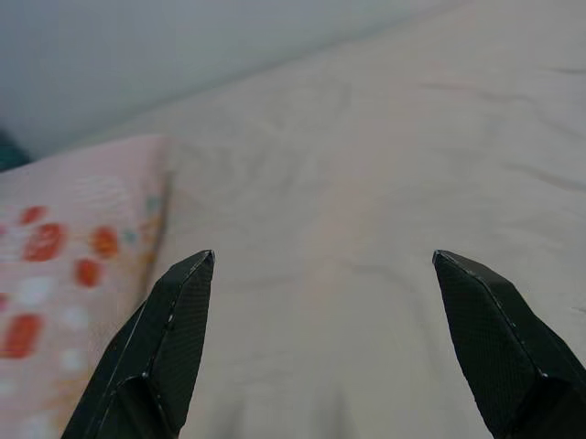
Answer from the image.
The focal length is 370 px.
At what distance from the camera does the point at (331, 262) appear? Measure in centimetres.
41.2
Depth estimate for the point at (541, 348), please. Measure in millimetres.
69
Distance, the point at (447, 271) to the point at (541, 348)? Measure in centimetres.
3.8
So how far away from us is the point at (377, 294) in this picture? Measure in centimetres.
36.6
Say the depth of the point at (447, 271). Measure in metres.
0.106
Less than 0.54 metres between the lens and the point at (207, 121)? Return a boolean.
False
